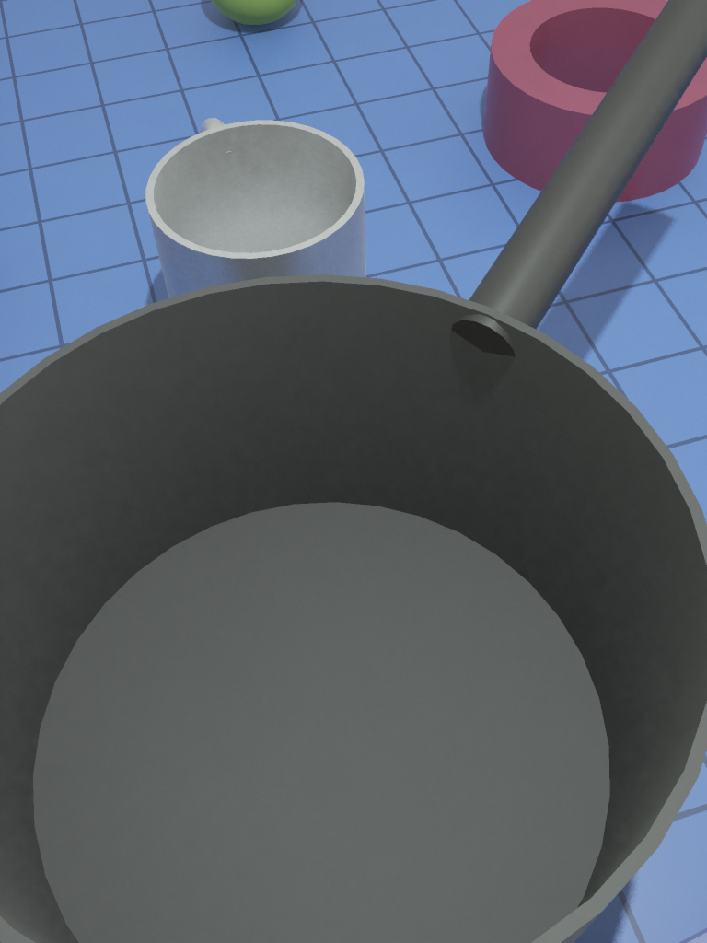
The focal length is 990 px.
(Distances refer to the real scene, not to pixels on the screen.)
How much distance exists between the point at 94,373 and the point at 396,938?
188 mm

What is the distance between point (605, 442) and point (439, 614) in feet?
0.34

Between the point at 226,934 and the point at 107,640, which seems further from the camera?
the point at 107,640

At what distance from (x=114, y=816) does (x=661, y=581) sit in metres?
0.18

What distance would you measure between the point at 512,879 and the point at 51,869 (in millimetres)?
141

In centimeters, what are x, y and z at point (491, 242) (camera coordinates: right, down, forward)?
(6.6, -11.0, 47.7)

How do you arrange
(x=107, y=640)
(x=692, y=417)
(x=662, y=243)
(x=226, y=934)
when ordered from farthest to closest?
(x=662, y=243) > (x=692, y=417) > (x=107, y=640) > (x=226, y=934)

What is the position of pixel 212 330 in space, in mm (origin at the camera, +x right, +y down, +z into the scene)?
(-43, -43, 305)

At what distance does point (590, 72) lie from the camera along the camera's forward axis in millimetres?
539

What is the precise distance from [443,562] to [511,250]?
0.12 meters

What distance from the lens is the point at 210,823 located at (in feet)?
1.02

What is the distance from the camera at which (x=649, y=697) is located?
0.909 feet

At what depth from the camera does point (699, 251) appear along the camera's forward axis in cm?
46.9

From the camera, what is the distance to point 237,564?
36.8 cm

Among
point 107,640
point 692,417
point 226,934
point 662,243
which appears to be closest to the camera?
point 226,934

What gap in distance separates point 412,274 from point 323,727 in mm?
226

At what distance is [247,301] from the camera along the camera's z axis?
0.30 meters

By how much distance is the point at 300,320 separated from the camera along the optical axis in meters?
0.31

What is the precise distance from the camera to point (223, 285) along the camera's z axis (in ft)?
0.97

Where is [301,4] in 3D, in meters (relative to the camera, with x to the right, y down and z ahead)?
(-0.032, -0.287, 0.611)

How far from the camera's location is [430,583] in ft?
1.19

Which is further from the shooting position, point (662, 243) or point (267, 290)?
point (662, 243)

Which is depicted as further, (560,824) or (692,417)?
(692,417)
